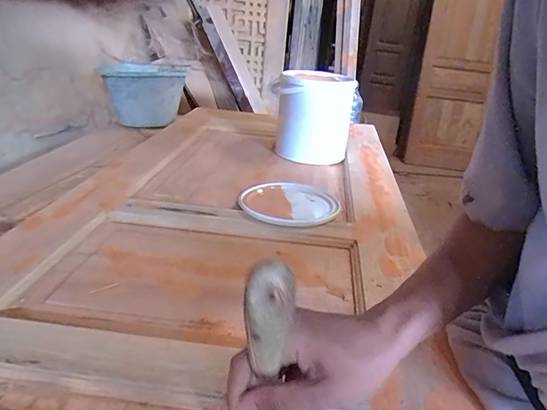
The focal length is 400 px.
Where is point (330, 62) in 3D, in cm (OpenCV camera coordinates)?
(39.7, -99.8, 277.1)

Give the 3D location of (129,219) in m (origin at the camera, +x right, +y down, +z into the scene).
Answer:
(-0.230, 0.023, 0.649)

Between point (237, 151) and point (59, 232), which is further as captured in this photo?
point (237, 151)

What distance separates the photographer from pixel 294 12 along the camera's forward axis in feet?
6.254

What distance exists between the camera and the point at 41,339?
0.404 metres

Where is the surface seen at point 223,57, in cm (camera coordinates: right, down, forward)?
(-20.1, -59.8, 162.6)

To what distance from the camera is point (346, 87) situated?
3.087ft

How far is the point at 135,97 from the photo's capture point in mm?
1159

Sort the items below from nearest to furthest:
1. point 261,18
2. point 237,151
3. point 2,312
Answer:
point 2,312 < point 237,151 < point 261,18

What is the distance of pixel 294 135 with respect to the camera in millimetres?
948

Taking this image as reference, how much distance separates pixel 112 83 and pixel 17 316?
2.770 feet

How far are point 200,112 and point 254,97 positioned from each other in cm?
64.7

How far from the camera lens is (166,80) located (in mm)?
1184

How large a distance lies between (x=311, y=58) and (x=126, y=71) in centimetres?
152.9

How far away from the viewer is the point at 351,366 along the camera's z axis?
27.2 cm

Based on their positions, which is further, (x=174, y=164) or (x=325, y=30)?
(x=325, y=30)

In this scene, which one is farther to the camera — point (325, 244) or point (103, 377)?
point (325, 244)

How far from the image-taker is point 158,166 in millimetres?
859

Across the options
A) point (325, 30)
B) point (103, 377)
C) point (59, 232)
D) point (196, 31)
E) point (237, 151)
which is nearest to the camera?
point (103, 377)

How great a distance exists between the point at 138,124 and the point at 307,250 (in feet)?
2.692

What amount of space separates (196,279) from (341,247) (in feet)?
0.733

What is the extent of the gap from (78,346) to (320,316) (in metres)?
0.258

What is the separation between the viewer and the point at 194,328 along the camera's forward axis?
0.440 meters
